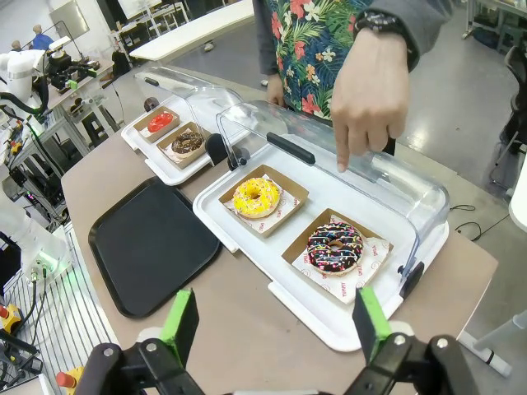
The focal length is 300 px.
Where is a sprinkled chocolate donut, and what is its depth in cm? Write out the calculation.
Position in the image: (335, 243)
Edges: (307, 248), (362, 248)
Span in pixels = 362 - 307 = 55 px
True span ≈ 8.8 cm
Distance = focal length × true span / span in pixels = 300 × 8.8 / 55 = 48.0 cm
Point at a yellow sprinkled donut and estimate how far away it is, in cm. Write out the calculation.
Position in the image: (257, 197)
Edges: (234, 198), (279, 198)
Span in pixels = 279 - 234 = 45 px
True span ≈ 8.7 cm
Distance = focal length × true span / span in pixels = 300 × 8.7 / 45 = 58.0 cm
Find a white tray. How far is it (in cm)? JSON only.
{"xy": [326, 316], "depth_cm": 41.5}
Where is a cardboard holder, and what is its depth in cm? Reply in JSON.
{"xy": [299, 192], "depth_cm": 55.2}
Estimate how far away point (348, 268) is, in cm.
42.9
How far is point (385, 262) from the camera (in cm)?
42.9
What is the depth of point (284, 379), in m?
0.395
